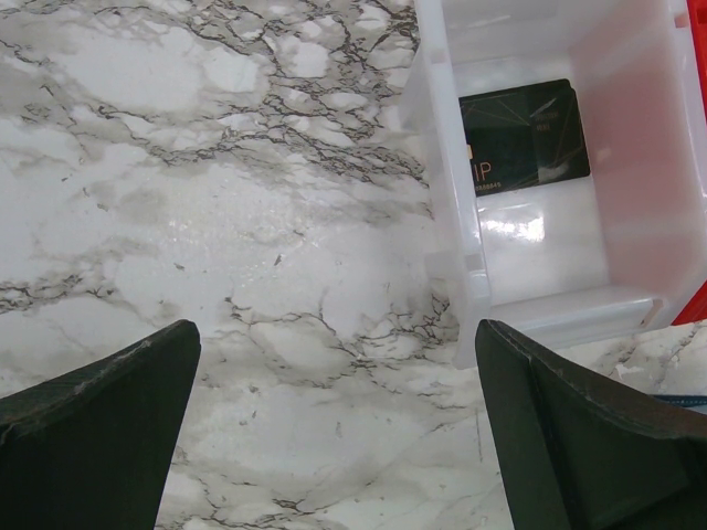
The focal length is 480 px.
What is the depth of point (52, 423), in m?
0.077
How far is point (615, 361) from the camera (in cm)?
28.9
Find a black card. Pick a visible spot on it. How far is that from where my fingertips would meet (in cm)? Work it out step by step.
Where the fingertips would meet: at (339, 331), depth ≈ 14.9 cm
Black card: at (521, 122), depth ≈ 28.1 cm
Ahead = object depth - fingertip depth = 28.1 - 14.9 = 13.2 cm
Right of the fingertips ≈ 10.1 cm
Down from the fingertips ≈ -10.6 cm
Straight-line distance = sqrt(ahead^2 + right^2 + down^2) = sqrt(13.2^2 + 10.1^2 + (-10.6)^2) = 19.7 cm
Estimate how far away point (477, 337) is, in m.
0.153
